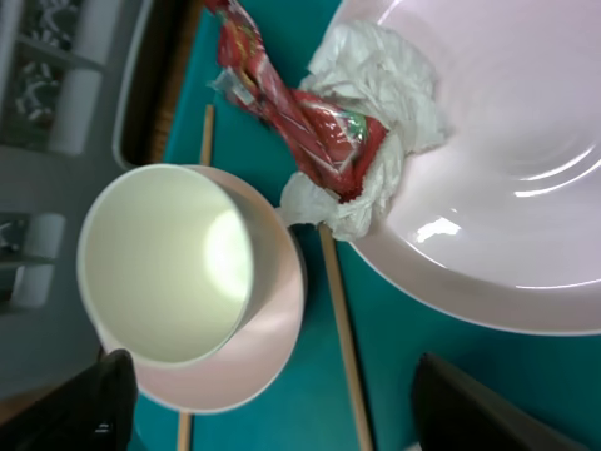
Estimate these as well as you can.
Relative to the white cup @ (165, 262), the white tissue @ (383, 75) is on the right in the image.
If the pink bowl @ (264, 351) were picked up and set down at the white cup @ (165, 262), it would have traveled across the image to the left.
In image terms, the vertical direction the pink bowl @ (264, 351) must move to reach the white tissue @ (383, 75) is up.
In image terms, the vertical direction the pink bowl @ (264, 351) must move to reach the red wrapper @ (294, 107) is up.
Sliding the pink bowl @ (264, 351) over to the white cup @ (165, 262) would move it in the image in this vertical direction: up.
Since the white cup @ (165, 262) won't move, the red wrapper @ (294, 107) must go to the left in the image to meet it.
